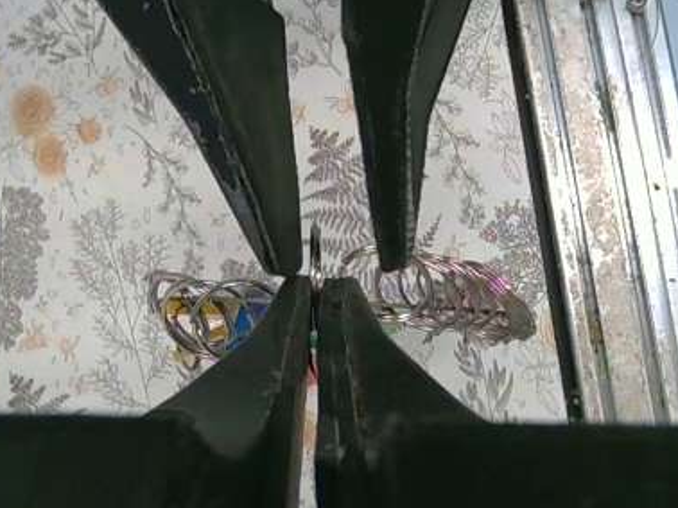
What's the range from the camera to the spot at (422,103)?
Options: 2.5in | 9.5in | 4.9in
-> 4.9in
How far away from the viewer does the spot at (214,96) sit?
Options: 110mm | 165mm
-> 110mm
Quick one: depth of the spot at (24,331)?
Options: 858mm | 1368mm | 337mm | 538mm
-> 538mm
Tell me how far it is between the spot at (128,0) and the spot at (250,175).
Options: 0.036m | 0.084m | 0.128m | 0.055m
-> 0.036m
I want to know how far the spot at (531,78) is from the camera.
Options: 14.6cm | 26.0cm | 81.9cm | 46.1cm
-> 46.1cm
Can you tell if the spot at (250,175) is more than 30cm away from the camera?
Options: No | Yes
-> No
